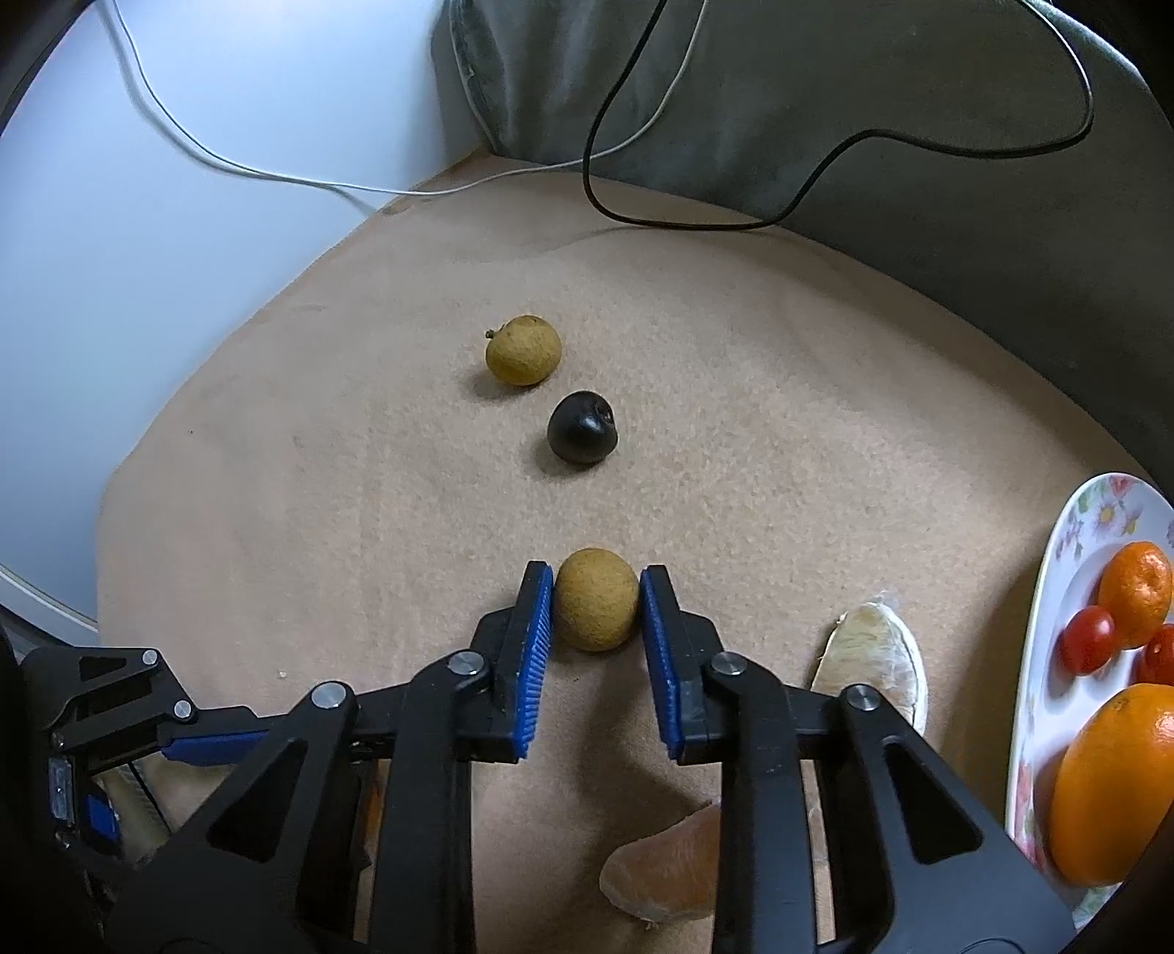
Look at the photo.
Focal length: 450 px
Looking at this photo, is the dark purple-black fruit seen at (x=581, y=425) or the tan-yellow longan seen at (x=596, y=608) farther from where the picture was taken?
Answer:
The dark purple-black fruit is further.
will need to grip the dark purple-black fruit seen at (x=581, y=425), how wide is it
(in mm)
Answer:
Approximately 24 millimeters.
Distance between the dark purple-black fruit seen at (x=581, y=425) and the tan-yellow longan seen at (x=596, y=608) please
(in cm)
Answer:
Best guess: 6.0 centimeters.
